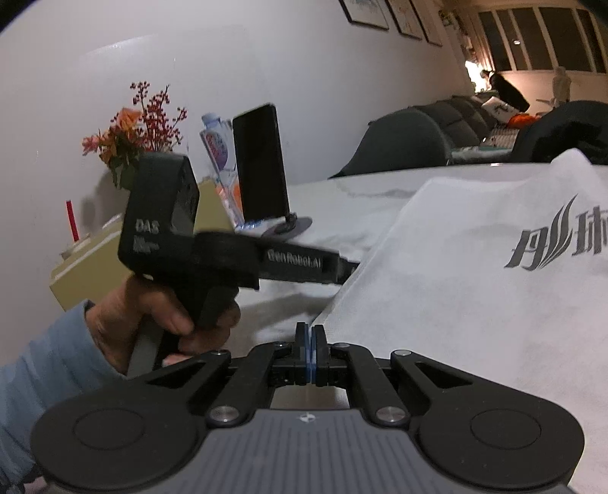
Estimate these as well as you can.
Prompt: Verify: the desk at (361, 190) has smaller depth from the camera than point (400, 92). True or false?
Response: True

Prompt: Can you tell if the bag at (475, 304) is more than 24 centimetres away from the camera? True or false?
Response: False

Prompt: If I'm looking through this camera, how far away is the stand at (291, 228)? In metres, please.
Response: It's about 0.433 metres away.

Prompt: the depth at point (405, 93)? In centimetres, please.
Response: Roughly 163.2 centimetres from the viewpoint.

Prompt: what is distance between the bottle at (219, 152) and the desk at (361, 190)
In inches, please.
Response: Approximately 10.3 inches.

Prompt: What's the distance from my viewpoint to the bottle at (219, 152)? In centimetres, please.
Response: 44.5 centimetres or so.

